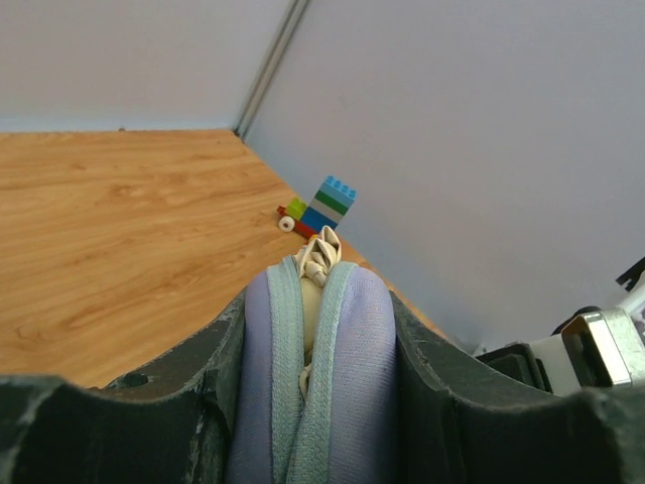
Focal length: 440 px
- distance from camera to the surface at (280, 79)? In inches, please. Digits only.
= 38.4
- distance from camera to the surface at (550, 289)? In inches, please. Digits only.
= 30.2
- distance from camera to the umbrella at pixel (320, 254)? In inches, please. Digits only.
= 4.8
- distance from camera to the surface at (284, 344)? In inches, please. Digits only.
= 3.8
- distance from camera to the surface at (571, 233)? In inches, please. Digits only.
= 28.7
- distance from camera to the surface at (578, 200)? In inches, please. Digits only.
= 28.1
